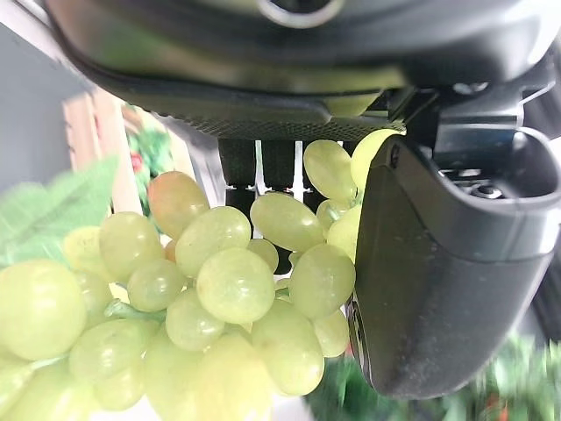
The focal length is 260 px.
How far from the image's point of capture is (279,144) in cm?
11.7

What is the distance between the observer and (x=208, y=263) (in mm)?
81

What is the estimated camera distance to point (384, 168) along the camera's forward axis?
0.198 ft

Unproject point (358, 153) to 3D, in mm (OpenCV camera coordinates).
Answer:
(25, -27, 107)

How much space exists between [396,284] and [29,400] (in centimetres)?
11.2

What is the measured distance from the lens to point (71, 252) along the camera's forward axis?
0.103 metres

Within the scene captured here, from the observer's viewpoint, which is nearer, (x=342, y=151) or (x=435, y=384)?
(x=435, y=384)

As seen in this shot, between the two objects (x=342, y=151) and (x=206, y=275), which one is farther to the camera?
(x=342, y=151)

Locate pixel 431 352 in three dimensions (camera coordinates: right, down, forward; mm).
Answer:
(29, 28, 58)

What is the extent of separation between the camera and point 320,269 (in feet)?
0.275

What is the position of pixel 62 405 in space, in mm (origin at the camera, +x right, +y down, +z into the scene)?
(-71, 56, 79)

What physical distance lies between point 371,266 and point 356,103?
40 mm

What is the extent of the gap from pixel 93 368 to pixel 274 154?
100 millimetres

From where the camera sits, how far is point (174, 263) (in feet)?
0.314

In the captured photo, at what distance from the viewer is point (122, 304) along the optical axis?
0.095 m

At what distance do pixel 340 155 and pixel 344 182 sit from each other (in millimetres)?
12

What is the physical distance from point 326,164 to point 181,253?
68mm

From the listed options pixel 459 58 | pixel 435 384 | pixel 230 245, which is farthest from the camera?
pixel 230 245

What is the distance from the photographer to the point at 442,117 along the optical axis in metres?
0.047

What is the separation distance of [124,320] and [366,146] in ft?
0.350

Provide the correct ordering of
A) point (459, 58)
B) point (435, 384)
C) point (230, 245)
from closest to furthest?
point (459, 58) < point (435, 384) < point (230, 245)

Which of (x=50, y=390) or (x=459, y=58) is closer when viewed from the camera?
(x=459, y=58)

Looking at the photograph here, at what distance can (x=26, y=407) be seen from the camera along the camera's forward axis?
7.7cm
